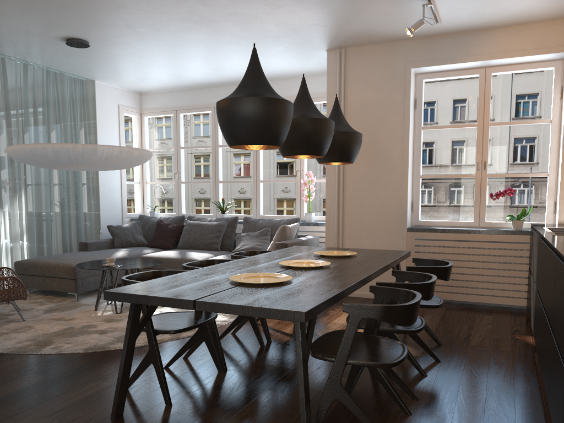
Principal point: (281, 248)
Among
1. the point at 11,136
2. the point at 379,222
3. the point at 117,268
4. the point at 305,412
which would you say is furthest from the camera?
the point at 11,136

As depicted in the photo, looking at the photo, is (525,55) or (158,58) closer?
(525,55)

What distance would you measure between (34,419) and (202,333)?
107 cm

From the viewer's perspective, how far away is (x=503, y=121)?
50.5 metres

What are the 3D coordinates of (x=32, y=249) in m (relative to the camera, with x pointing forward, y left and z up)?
(6.10, 3.12, -0.02)

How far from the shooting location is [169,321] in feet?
9.64

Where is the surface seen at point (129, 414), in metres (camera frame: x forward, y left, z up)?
(2.58, 0.81, -0.88)

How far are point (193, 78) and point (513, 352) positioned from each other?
535cm

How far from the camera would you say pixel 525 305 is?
4.88 meters

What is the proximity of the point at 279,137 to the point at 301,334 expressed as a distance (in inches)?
40.7

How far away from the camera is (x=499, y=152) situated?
50.7m

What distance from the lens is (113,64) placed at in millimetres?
6052

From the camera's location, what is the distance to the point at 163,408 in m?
2.66

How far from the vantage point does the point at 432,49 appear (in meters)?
5.03

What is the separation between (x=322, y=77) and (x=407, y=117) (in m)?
1.79

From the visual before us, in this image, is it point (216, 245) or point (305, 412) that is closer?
point (305, 412)

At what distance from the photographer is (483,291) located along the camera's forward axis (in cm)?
503

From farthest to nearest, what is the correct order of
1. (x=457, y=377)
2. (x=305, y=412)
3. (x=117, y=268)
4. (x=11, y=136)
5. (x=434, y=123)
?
(x=434, y=123) → (x=11, y=136) → (x=117, y=268) → (x=457, y=377) → (x=305, y=412)

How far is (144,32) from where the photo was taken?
4.88 m

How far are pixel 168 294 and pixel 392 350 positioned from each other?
113 cm

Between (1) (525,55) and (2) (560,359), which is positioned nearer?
(2) (560,359)

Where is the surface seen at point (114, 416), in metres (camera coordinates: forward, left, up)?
(2.52, 0.87, -0.87)

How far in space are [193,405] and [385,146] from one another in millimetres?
3661
